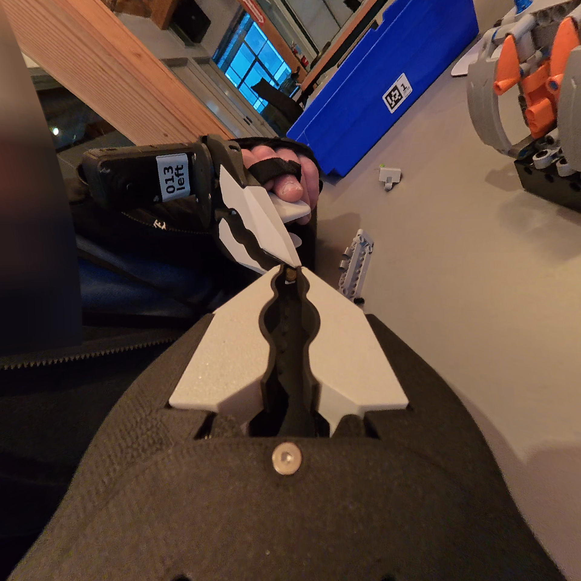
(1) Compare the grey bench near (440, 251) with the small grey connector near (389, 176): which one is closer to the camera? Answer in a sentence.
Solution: Of the small grey connector near (389, 176) and the grey bench near (440, 251), the one nearer the lens is the grey bench.
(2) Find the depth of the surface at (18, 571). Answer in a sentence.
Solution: The depth of the surface at (18, 571) is 3.9 centimetres.
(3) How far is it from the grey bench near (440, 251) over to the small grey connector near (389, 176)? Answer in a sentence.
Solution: Between the grey bench near (440, 251) and the small grey connector near (389, 176), the distance is 14.2 centimetres.
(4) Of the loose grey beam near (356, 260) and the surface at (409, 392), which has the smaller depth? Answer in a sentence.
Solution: Of the loose grey beam near (356, 260) and the surface at (409, 392), the lower depth value goes to the surface at (409, 392).
